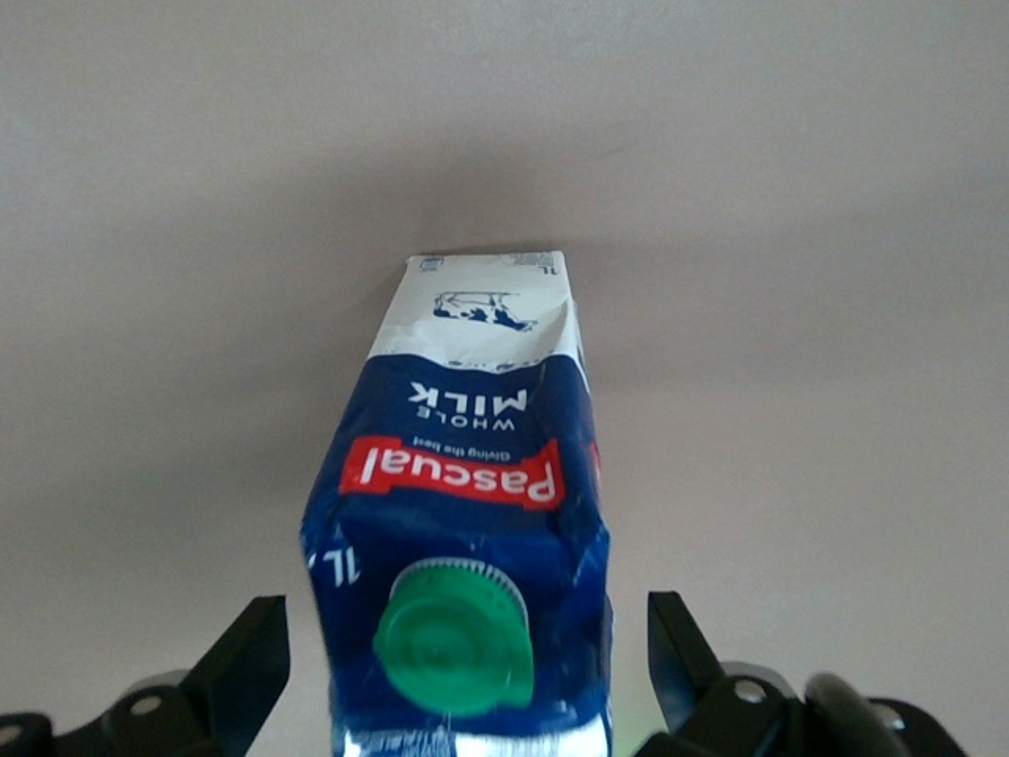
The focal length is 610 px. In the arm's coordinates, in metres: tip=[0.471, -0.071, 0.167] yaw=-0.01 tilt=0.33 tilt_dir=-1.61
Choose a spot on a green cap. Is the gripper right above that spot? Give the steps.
Green cap: pixel (453, 647)
Going straight down, the gripper lands at: (467, 603)
Offset right in the picture: about 0.000 m
Offset up in the picture: about 0.019 m, after correcting for the viewing angle (in raw pixels, the point is below the landing spot)
Picture right, in the arm's axes = (cos(yaw), sin(yaw)) = (cos(-0.01), sin(-0.01)) = (1.000, -0.010)
Picture up, in the arm's axes = (-sin(yaw), cos(yaw)) = (0.010, 1.000)
Move = offset right * picture right + offset up * picture up = 0.000 * (1.000, -0.010) + 0.019 * (0.010, 1.000) = (0.000, 0.019) m
New position = tip + move = (0.471, -0.071) + (0.000, 0.019) = (0.471, -0.052) m
Distance to move = sqrt(0.000^2 + 0.019^2) = 0.019 m
Lined up (within 0.02 m)? 0.019 < 0.02, so yes
